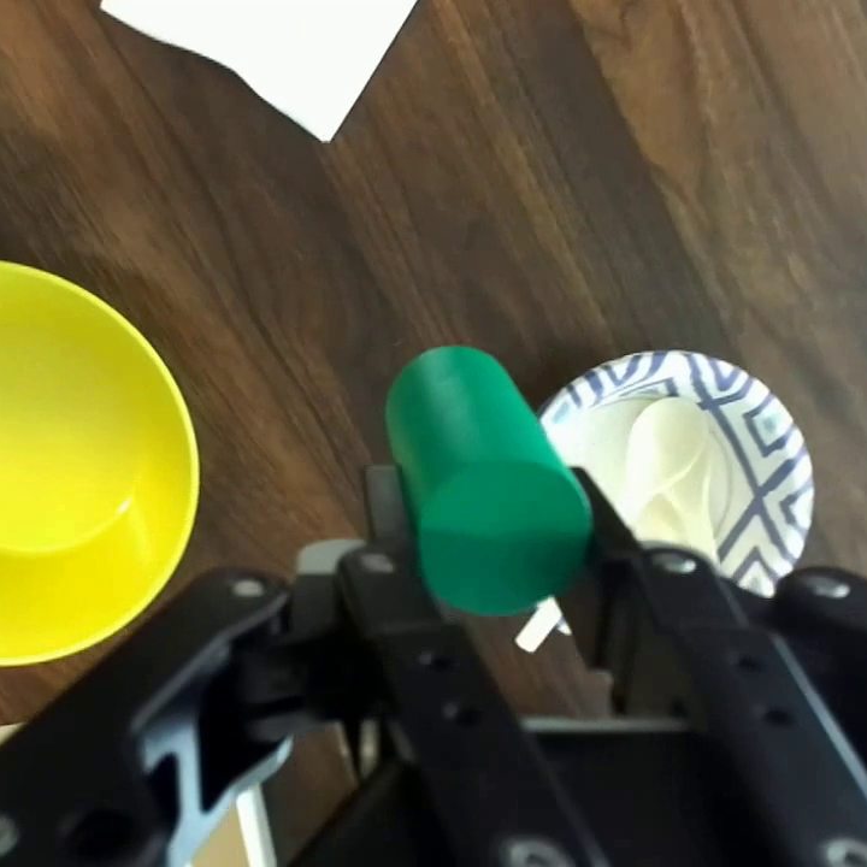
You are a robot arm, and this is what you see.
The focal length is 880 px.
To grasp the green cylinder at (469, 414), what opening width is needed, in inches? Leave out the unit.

1.0

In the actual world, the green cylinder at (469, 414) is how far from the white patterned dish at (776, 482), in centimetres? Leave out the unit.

34.7

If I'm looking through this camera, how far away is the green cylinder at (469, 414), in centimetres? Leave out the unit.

15.4

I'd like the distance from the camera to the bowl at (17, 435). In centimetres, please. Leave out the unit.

43.1

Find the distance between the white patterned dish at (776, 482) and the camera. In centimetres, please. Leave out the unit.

43.6

